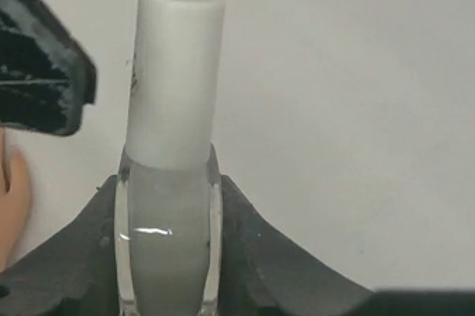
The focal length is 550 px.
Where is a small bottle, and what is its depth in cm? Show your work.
Pixel: (168, 216)
Endpoints: (120, 167), (216, 168)
Size in the image = √((216 - 120)² + (168 - 167)²) = 96 px
Real size ≈ 1.9 cm
Distance = focal length × real size / size in the image = 550 × 1.9 / 96 = 10.9 cm
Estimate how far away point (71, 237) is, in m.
0.10
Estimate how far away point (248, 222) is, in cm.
10.7
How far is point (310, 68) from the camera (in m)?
0.61
